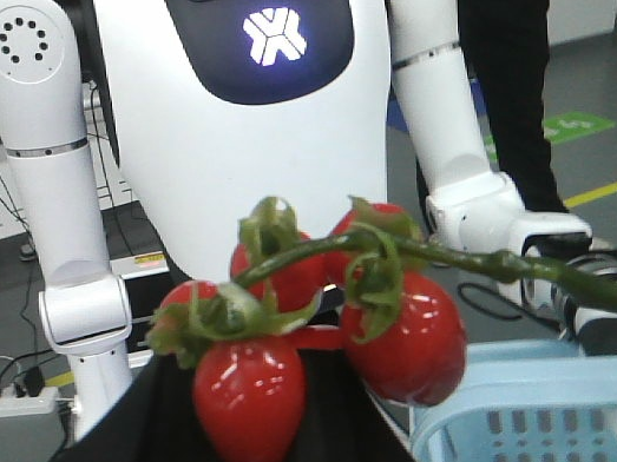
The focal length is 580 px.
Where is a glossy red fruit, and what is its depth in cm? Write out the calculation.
Pixel: (413, 363)
Endpoints: (358, 372), (459, 317)
Size in the image = √((459 − 358)² + (372 − 317)²) = 115 px
Physical size ≈ 2.0 cm
Depth = focal length × physical size / size in the image = 580 × 2.0 / 115 = 10.1 cm
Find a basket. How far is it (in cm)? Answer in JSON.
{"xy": [571, 451], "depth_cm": 43.6}
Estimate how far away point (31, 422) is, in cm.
179.8
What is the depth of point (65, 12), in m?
0.556
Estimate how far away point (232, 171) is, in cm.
56.6
